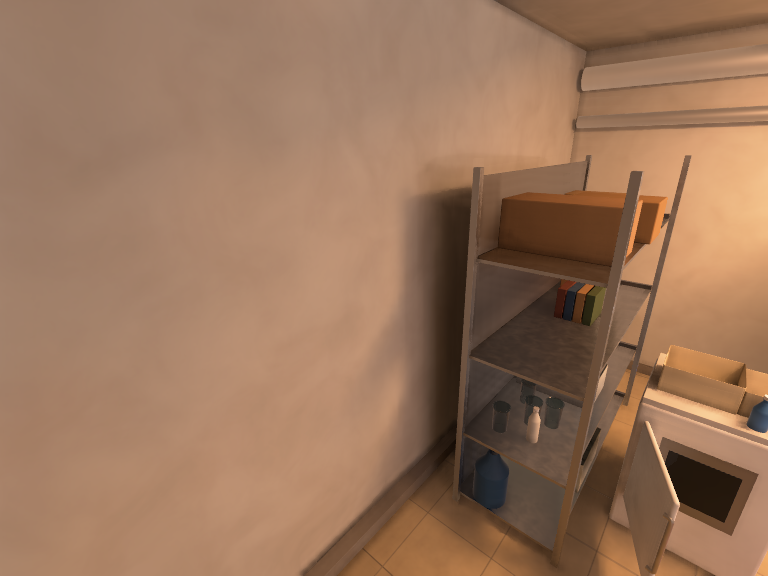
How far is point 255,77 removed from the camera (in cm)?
118.3

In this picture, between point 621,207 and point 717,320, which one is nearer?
point 621,207

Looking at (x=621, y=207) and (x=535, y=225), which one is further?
(x=535, y=225)

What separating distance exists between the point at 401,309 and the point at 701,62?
284.6cm

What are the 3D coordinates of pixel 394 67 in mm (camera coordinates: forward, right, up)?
(1618, 45, 947)

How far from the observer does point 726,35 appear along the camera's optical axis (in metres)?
2.700

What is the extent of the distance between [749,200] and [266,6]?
3568 millimetres

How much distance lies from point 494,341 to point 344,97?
1.481 meters

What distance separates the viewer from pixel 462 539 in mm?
2158

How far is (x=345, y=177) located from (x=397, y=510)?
201.1 cm

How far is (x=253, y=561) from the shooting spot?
1.647 metres

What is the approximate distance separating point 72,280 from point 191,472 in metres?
0.772

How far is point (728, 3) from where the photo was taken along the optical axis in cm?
217.6

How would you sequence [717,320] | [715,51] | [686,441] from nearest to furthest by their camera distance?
[686,441], [715,51], [717,320]

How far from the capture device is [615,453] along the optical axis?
8.960 ft

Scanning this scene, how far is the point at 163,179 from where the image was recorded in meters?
1.055

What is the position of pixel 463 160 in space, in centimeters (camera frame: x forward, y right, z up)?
(219.0, 46.2, 74.1)

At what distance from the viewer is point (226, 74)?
1.117 m

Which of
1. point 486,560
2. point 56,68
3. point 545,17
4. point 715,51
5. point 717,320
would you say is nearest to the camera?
point 56,68

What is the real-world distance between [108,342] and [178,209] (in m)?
0.418

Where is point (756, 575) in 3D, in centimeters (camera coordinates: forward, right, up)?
(195.3, 193.2, -149.1)

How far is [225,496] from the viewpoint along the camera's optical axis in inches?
57.36

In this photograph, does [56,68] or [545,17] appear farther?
[545,17]
